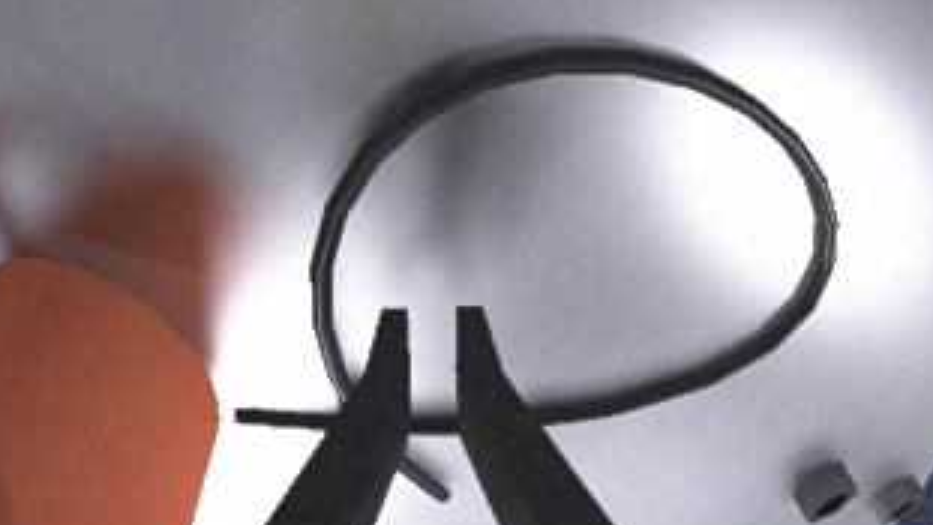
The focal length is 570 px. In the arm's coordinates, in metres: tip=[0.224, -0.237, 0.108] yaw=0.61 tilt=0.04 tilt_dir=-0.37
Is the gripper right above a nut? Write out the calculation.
Nut: at (826, 487)
Where the gripper would land: (430, 298)
Offset right in the picture: about 0.159 m
Offset up in the picture: about -0.110 m
Picture right, in the arm's axes = (cos(yaw), sin(yaw)) = (cos(0.61), sin(0.61)) = (0.820, 0.573)
Picture up, in the arm's axes = (-sin(yaw), cos(yaw)) = (-0.573, 0.820)
Move = offset right * picture right + offset up * picture up = 0.159 * (0.820, 0.573) + (-0.110) * (-0.573, 0.820) = (0.193, 0.001) m
New position = tip + move = (0.224, -0.237) + (0.193, 0.001) = (0.417, -0.236) m
Distance to move = sqrt(0.193^2 + 0.001^2) = 0.193 m
Lined up (within 0.02 m)? 0.193 >= 0.02, so no
